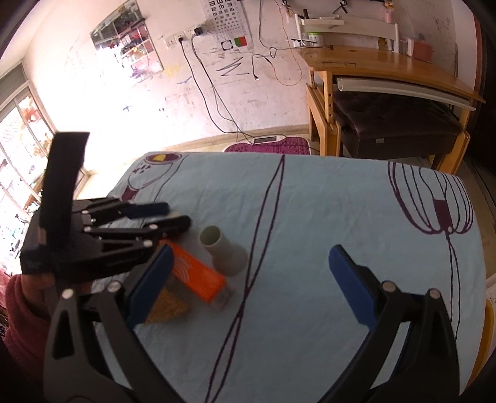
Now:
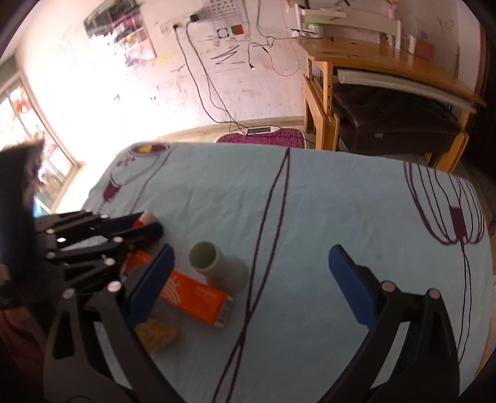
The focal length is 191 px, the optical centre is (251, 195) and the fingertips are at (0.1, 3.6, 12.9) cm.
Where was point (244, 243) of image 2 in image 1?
[244, 233]
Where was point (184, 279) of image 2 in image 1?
[193, 261]
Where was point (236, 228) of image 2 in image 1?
[238, 221]
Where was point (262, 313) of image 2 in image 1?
[258, 290]
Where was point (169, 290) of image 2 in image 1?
[181, 269]
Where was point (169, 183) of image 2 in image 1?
[182, 187]
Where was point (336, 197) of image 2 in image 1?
[322, 194]
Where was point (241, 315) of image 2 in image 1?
[241, 291]
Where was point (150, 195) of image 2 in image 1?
[165, 197]
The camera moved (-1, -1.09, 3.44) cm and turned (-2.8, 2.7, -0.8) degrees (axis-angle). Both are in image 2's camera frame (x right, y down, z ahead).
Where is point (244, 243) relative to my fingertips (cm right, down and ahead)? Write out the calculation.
In image 1: (244, 233)
Lens distortion: small
Without the rotation = (244, 233) rotated by (2.8, -2.7, 0.8) degrees = (235, 223)
Parallax in y = 223 - 243 = -20 px
Pixels from centre = 223 - 195 = 28 px
Depth = (focal length · move down - pixels from centre · move ahead) / parallax = (191 · (-1.09) - 28 · 3.44) / (-20) = (-208.19 - 96.32) / (-20) = -304.51 / (-20) = 15.2 cm
Right of the camera = (x - centre x) · depth / focal length = (244 - 251) · 15.2 / 191 = -0.6 cm
Down from the camera = (y - centre y) · depth / focal length = (243 - 195) · 15.2 / 191 = 3.8 cm
Offset = (right, down, depth) - fingertips = (-0.6, 3.8, 15.2) - (0.1, 3.6, 12.9) = (-0.7, 0.2, 2.3) cm
Between the fingers? no
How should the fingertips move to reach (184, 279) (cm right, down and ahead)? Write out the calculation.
In image 1: (193, 261)
Lens distortion: too large to triangulate
Depth ≈ 11.5 cm
Right of the camera ≈ -4.5 cm
Down from the camera ≈ 5.7 cm
Offset = (right, down, depth) - fingertips = (-4.5, 5.7, 11.5) - (0.1, 3.6, 12.9) = (-4.6, 2.1, -1.4) cm
Between the fingers? maybe
